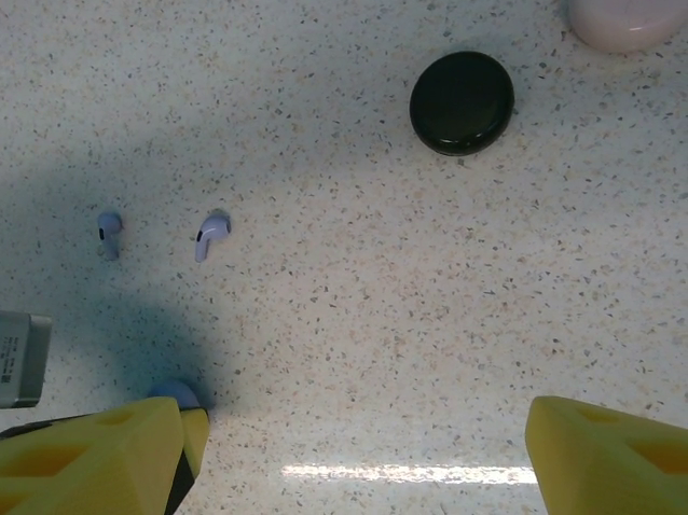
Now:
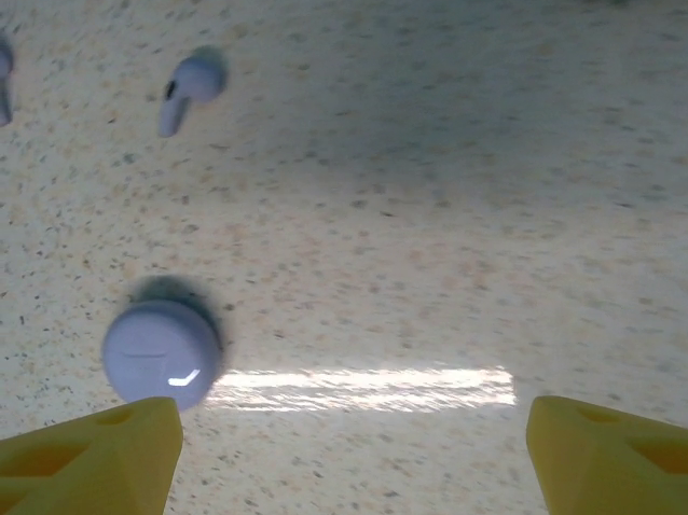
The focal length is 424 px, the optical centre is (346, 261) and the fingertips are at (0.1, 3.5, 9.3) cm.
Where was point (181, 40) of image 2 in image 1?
[209, 205]
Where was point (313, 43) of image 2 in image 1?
[282, 201]
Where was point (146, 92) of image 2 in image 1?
[189, 235]
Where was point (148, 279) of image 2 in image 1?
[189, 353]
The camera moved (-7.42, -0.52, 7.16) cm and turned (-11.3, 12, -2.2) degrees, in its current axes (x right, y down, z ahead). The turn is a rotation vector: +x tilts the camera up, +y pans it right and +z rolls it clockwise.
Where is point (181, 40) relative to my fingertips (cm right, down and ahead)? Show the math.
Same point in image 1: (209, 205)
Lens distortion: small
With the camera's turn undone = (209, 205) rotated by (11.3, -12, 2.2) degrees = (96, 98)
Disparity in x = 96 − 181 = -85 px
Pixels from centre = 96 − 346 = -250 px
Depth = (focal length × move right − pixels from centre × move ahead) / disparity = (424 × (-7.42) − (-250) × 7.16) / (-85) = (-3146.08 − (-1790)) / (-85) = -1356.08 / (-85) = 16.0 cm
Right of the camera ≈ -6.3 cm
Down from the camera ≈ -8.5 cm
From the fingertips = (right, down, depth) − fingertips = (-6.3, -8.5, 16.0) − (0.1, 3.5, 9.3) = (-6.4, -12.0, 6.7) cm
Between the fingers? no
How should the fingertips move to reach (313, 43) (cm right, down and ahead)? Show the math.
Same point in image 1: (282, 201)
Lens distortion: small
With the camera's turn undone = (282, 201) rotated by (11.3, -12, 2.2) degrees = (185, 101)
Disparity in x = 185 − 313 = -128 px
Pixels from centre = 185 − 346 = -161 px
Depth = (focal length × move right − pixels from centre × move ahead) / disparity = (424 × (-7.42) − (-161) × 7.16) / (-128) = (-3146.08 − (-1152.76)) / (-128) = -1993.32 / (-128) = 15.6 cm
Right of the camera = (x − centre x) × depth / focal length = (313 − 346) × 15.6 / 424 = -1.2 cm
Down from the camera = (y − centre y) × depth / focal length = (43 − 261) × 15.6 / 424 = -8.0 cm
From the fingertips = (right, down, depth) − fingertips = (-1.2, -8.0, 15.6) − (0.1, 3.5, 9.3) = (-1.3, -11.5, 6.3) cm
Between the fingers? no
